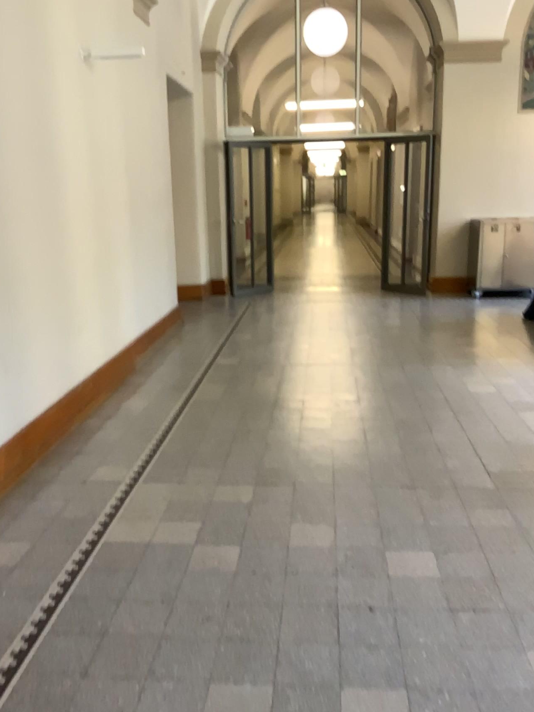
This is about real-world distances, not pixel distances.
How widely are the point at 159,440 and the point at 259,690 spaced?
223cm

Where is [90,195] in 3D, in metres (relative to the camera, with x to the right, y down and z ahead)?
(-1.25, -1.14, 4.73)

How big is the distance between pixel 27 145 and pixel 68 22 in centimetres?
122

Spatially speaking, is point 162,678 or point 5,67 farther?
point 5,67

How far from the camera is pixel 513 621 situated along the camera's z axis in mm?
2380

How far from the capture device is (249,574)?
8.81 feet

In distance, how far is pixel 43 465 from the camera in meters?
3.81

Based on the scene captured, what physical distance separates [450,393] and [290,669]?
3074 millimetres

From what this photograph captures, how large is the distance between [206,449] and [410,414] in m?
1.40

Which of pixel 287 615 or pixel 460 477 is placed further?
pixel 460 477

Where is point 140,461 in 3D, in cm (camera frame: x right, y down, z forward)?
(-72, 60, 382)

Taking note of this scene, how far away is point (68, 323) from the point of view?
14.4 ft

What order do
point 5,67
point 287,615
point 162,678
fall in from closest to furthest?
point 162,678 < point 287,615 < point 5,67

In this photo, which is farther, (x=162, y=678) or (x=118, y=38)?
(x=118, y=38)

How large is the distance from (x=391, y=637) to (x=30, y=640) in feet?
4.00

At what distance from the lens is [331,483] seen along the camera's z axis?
11.4 feet

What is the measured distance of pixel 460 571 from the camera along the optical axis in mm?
2663

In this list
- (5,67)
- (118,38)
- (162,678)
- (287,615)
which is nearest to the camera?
(162,678)

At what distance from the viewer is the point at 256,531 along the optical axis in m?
3.02

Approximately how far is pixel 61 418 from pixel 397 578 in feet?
8.18

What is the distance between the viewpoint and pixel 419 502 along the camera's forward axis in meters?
3.24

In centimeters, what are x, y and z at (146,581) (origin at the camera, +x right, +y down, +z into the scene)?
(-47, 88, 266)

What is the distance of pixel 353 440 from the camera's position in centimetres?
407
